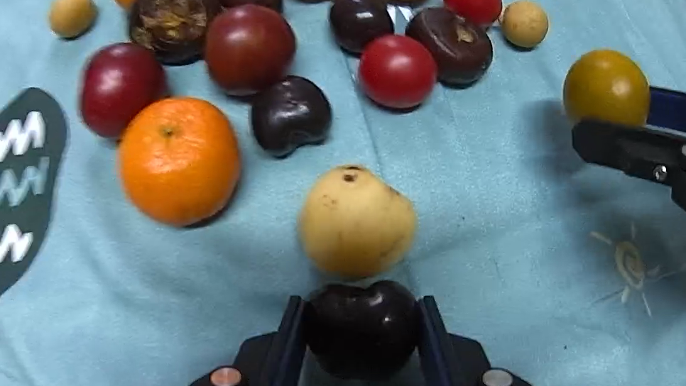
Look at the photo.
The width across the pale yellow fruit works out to four centimetres.
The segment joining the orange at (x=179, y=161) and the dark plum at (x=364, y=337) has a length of eight centimetres.
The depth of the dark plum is eleven centimetres.
